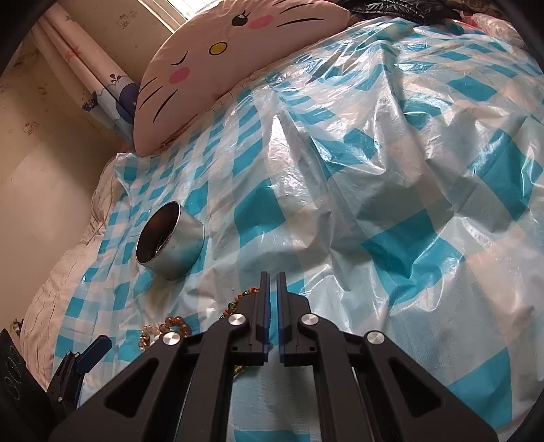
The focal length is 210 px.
**Give a pixel on the tin, and its distance along the optical axis in cm.**
170,241, 22.0 cm

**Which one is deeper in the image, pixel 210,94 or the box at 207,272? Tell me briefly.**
I can't spot any box.

